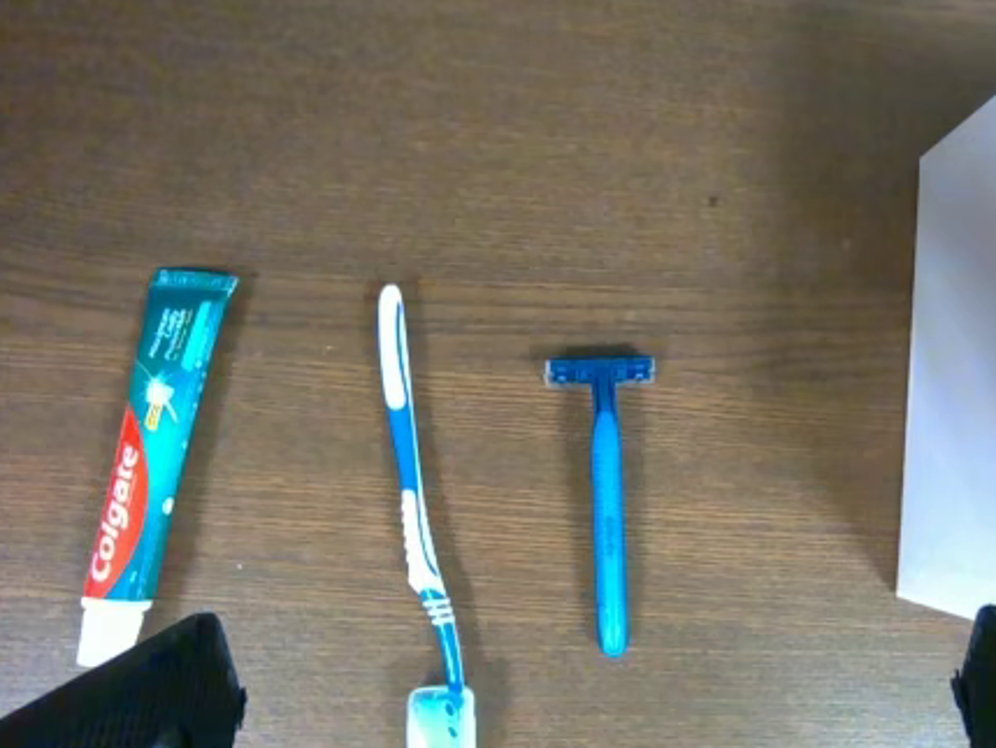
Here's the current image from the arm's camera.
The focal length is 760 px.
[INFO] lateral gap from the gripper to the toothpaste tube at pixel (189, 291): Left by 6.2 in
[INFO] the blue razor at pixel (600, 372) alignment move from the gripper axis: Left by 0.1 in / down by 2.1 in
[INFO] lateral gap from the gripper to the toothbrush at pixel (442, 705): Left by 2.3 in
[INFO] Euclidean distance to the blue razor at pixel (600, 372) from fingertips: 8.0 in
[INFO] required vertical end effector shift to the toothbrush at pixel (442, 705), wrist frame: Down by 5.9 in
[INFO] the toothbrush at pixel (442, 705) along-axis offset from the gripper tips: 4.8 in
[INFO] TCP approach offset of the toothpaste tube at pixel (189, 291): 7.9 in
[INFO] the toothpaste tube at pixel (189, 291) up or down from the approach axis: Down
